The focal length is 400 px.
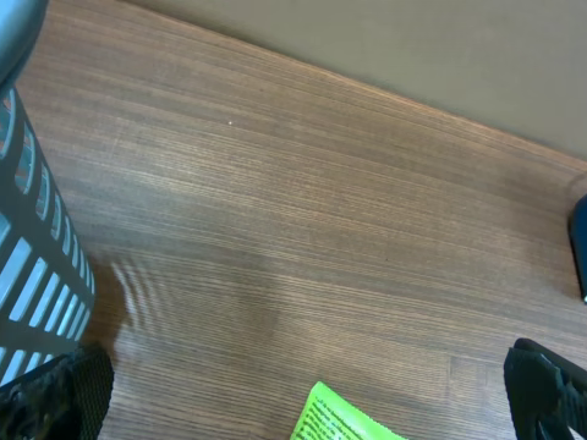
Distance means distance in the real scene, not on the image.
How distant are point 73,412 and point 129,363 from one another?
24.5 cm

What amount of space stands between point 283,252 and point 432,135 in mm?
228

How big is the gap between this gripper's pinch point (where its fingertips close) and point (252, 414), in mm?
244

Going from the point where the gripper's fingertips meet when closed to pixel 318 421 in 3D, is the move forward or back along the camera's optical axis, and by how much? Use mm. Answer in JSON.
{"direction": "forward", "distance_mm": 208}

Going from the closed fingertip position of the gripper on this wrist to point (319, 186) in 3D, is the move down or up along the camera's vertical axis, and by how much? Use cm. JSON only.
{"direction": "up", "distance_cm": 6.7}

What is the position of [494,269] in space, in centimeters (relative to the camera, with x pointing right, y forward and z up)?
(20.7, 39.7, -5.1)

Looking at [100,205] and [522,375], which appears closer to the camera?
[522,375]

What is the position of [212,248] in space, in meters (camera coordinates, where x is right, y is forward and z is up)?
(-0.070, 0.351, -0.025)

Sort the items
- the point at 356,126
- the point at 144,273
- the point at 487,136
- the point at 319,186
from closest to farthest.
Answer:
the point at 144,273
the point at 319,186
the point at 356,126
the point at 487,136

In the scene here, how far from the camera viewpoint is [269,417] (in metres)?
0.309

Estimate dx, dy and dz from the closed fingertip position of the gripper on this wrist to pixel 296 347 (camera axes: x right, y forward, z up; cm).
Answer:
(0.0, 23.7, -7.3)

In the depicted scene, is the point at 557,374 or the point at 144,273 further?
the point at 144,273

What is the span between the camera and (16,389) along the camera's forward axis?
0.071 metres

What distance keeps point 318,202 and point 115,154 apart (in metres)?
0.192

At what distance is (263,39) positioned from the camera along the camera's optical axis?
0.442 m

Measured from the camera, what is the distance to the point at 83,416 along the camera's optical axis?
86mm

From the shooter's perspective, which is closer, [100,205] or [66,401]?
[66,401]

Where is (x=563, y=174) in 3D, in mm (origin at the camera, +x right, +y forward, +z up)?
(329, 467, 56)

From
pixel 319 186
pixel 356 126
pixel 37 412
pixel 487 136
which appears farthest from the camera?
pixel 487 136

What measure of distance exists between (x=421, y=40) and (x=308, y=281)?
266 mm

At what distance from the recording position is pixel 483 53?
15.41 inches

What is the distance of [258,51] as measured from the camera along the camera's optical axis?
445 mm

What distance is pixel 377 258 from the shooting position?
377mm

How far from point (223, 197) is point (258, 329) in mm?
124

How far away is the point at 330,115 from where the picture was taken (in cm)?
43.1

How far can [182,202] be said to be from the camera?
0.362 m

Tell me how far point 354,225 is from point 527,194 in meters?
0.221
